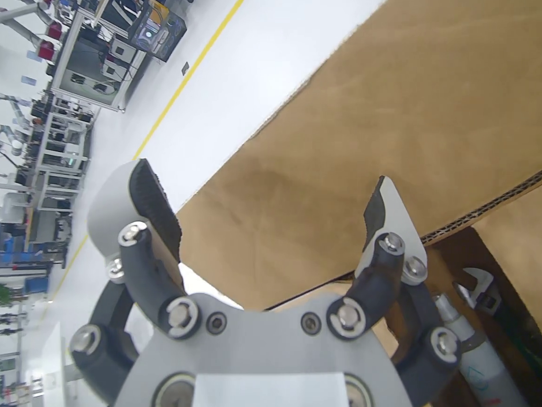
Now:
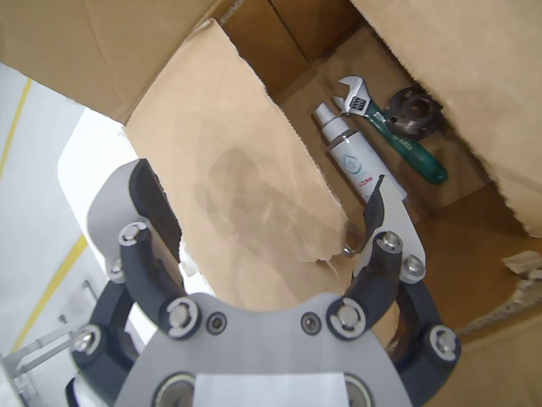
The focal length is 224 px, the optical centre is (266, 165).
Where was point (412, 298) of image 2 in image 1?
on the gripper
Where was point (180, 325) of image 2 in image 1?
on the gripper
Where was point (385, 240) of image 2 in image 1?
on the gripper
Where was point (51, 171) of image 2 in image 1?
hidden
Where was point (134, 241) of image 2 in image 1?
on the gripper
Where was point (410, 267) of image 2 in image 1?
on the gripper
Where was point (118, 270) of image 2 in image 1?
on the gripper
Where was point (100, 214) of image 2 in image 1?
moved
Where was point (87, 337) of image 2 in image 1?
on the gripper
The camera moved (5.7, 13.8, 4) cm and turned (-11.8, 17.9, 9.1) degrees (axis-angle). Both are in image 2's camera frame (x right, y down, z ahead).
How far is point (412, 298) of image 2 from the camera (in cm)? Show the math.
Same point in image 1: it moves with the camera, so can't triangulate
Estimated depth ≈ 7.4 cm
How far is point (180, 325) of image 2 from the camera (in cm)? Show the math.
Same point in image 1: it moves with the camera, so can't triangulate
Estimated depth ≈ 5.5 cm
